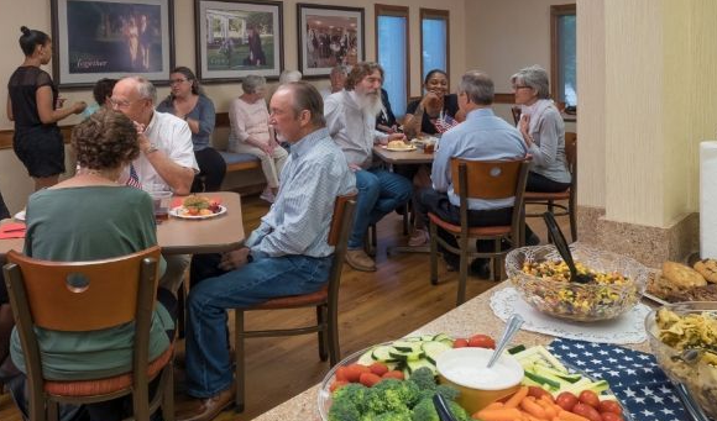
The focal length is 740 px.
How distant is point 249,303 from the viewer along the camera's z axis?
9.07 feet

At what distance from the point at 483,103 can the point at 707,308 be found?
126 inches

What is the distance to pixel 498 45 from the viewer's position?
1048 centimetres

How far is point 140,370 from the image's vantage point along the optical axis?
2125 mm

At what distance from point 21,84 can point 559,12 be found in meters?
7.16

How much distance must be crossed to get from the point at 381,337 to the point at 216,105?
4181mm

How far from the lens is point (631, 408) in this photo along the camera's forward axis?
116 cm

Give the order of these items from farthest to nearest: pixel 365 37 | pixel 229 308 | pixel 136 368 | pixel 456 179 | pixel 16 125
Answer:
pixel 365 37 → pixel 16 125 → pixel 456 179 → pixel 229 308 → pixel 136 368

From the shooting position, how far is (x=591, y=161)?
209cm

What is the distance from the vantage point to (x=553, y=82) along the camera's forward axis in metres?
10.1

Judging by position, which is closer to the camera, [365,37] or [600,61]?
[600,61]

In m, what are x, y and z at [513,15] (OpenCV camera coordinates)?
(2.11, -2.66, 10.29)

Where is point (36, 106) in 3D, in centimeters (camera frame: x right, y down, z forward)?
(-230, -74, 519)

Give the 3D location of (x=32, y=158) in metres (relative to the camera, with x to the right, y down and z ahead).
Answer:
(-2.39, -0.38, 5.33)

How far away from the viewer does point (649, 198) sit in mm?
1838

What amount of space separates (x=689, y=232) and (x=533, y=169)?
10.5ft

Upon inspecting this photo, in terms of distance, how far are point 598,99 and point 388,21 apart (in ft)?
25.3

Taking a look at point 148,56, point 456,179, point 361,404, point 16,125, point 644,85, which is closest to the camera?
point 361,404

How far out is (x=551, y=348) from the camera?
1.40 meters

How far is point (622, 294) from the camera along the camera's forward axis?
1495 millimetres

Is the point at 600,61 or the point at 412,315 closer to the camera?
the point at 600,61

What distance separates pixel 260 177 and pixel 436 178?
12.3ft

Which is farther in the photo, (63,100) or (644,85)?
(63,100)
